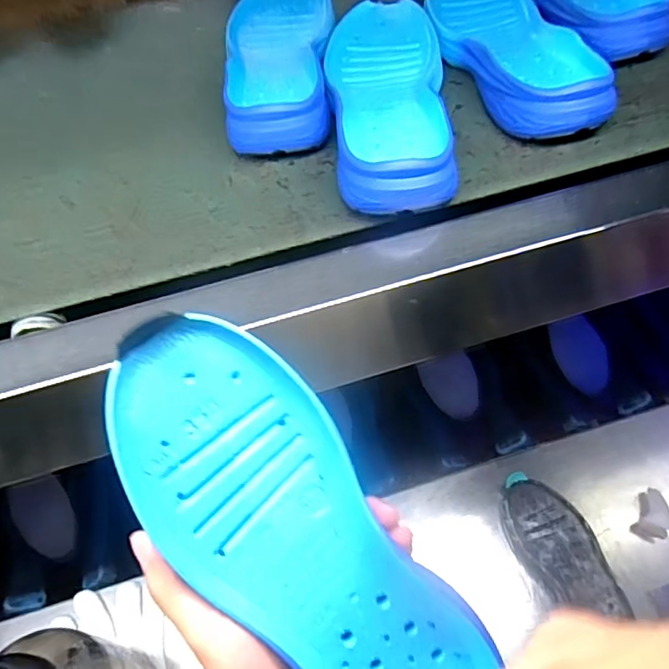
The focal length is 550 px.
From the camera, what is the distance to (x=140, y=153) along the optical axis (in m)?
0.437

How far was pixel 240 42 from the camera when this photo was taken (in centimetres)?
47.8

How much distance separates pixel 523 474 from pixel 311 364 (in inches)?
11.83

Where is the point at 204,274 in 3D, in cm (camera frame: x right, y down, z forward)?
(-8.3, -3.8, 35.7)

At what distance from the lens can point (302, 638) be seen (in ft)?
0.809

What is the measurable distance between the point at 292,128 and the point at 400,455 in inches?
18.45

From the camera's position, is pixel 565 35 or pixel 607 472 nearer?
pixel 565 35

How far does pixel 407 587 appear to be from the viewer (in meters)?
0.262

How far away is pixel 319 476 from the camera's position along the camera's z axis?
25.8cm

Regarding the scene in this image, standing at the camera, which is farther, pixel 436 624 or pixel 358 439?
pixel 358 439

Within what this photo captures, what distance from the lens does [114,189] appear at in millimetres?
409

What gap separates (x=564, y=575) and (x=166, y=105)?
0.609 m

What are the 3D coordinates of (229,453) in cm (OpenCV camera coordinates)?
(-4.7, 5.4, 25.0)

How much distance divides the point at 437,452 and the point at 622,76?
0.476 meters

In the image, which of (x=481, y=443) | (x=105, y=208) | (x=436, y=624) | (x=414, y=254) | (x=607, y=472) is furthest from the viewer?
(x=481, y=443)

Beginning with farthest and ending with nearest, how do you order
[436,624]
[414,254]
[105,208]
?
1. [105,208]
2. [414,254]
3. [436,624]

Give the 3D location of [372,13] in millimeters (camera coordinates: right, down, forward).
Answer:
(33, -274, 483)

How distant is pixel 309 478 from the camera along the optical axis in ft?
0.843

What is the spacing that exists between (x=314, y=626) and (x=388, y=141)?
0.298 meters

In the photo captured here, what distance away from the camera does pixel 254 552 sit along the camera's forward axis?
24.9 cm

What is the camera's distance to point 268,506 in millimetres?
254

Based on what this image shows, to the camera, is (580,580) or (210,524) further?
(580,580)

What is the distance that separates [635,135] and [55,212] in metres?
0.421
